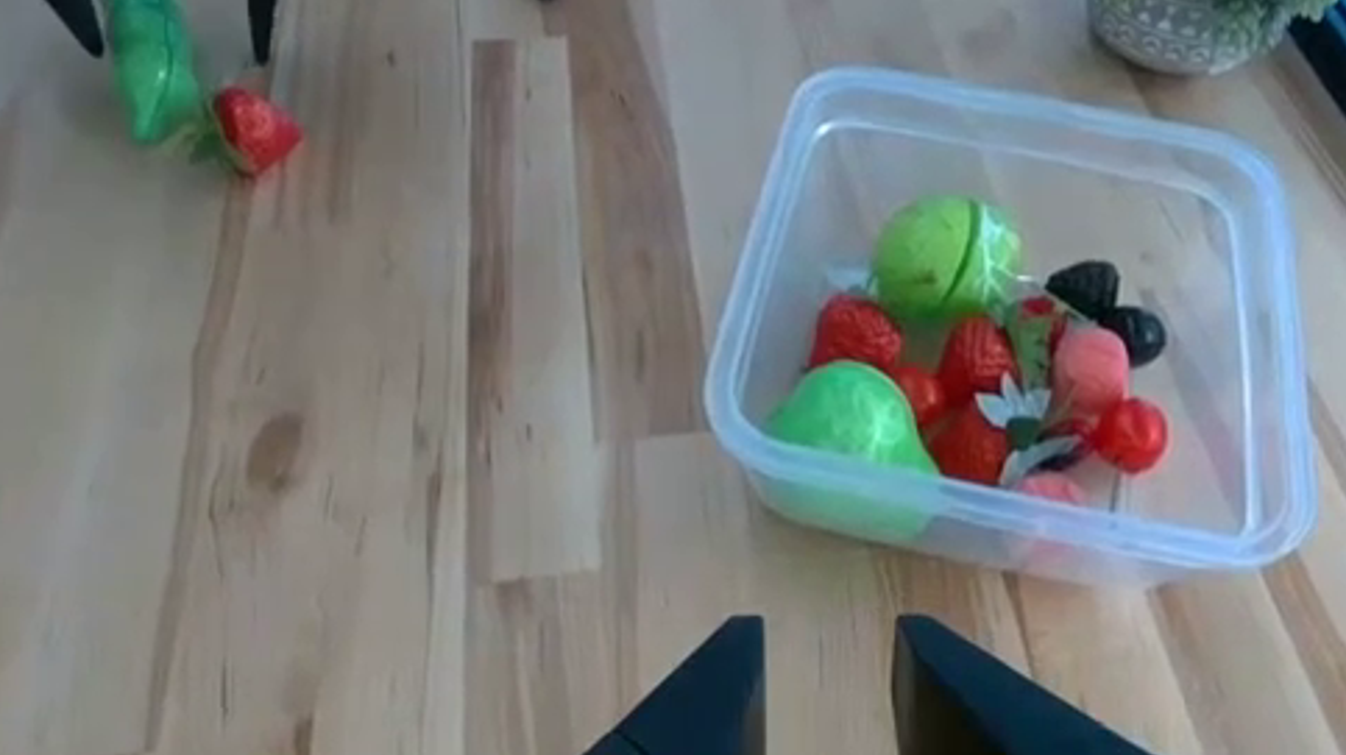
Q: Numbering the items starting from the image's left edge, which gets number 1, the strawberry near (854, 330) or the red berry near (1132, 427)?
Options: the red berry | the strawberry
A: the strawberry
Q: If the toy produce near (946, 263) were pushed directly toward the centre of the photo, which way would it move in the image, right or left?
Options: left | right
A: left
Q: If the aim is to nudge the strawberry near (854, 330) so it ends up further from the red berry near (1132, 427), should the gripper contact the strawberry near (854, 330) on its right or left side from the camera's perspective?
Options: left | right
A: right
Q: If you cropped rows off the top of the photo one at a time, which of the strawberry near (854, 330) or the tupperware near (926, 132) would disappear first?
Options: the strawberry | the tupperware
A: the tupperware
